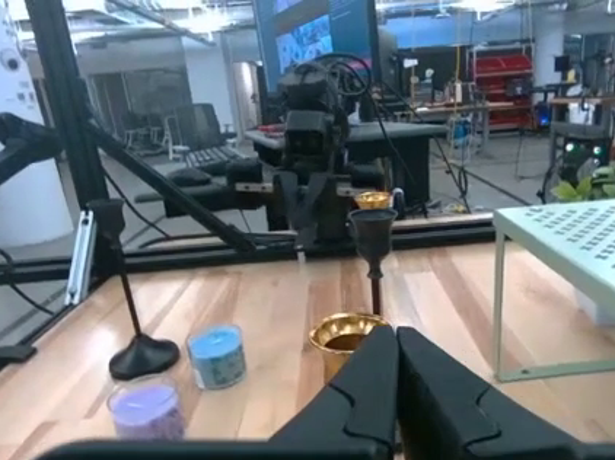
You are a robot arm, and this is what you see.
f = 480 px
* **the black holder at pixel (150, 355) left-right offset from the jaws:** Left 8.2 inches.
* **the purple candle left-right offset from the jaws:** Left 6.6 inches.
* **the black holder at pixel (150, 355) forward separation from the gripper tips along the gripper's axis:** 12.2 inches.
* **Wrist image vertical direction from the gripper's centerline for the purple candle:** Down.
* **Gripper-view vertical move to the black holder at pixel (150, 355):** Down.
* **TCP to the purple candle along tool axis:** 7.8 inches.
